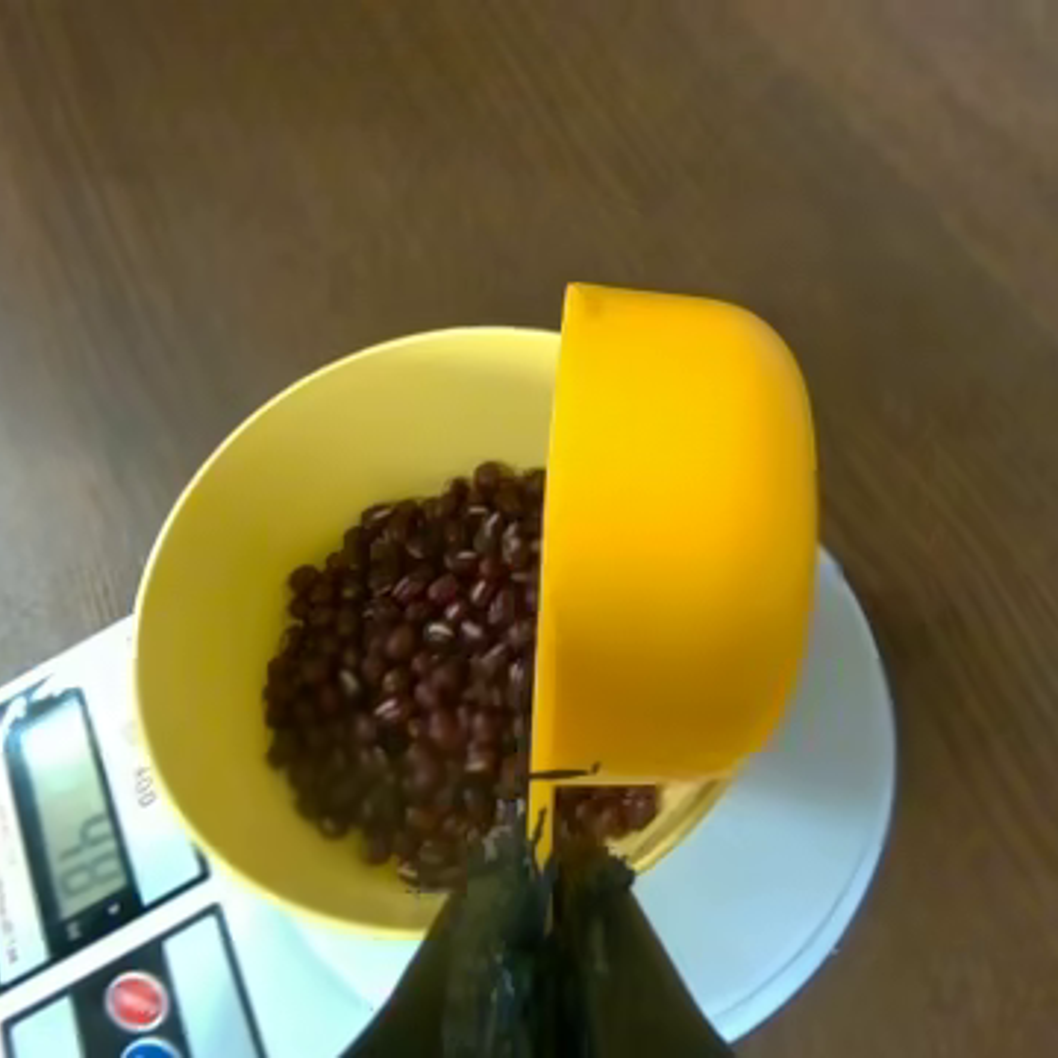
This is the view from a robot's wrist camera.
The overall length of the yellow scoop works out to 6.4 cm.
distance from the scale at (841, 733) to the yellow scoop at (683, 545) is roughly 10.8 cm
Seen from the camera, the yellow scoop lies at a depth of 11.2 cm.
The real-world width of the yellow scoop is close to 3.4 cm.
